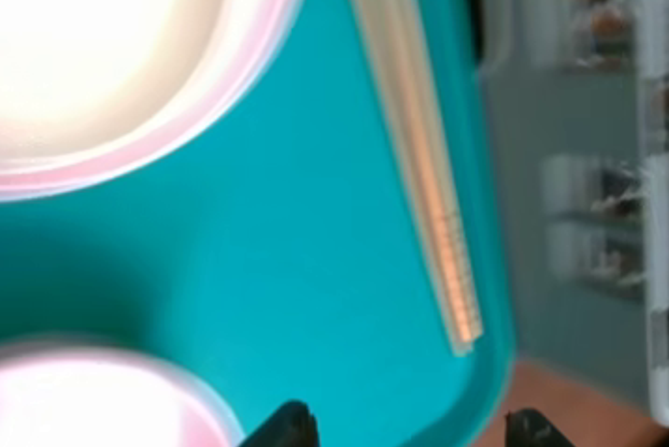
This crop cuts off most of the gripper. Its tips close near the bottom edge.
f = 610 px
Are my finger tips less than 30 centimetres off from the teal tray at [230, 262]? (Y/N)
Y
